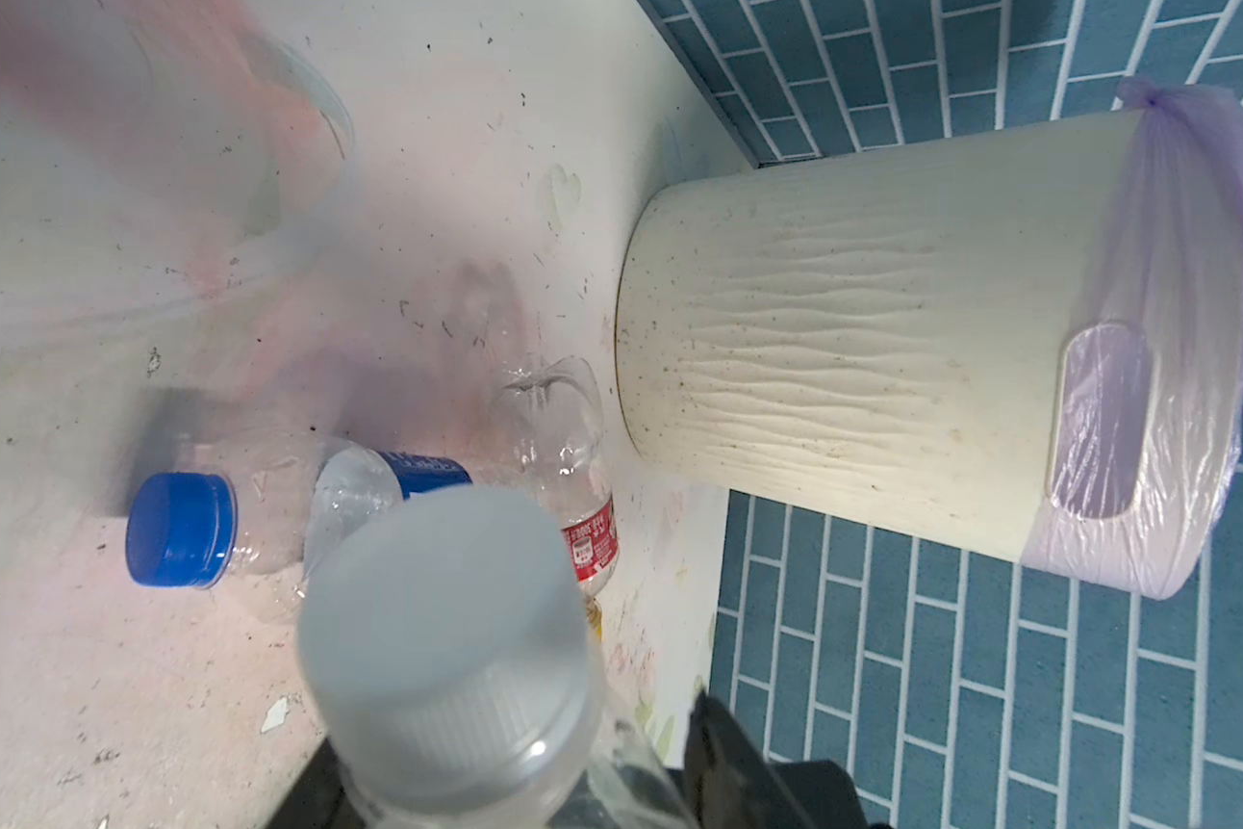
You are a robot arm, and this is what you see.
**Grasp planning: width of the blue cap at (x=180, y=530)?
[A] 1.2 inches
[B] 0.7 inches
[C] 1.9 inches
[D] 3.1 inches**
A

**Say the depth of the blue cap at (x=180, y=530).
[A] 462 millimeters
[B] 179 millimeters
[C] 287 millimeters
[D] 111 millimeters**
B

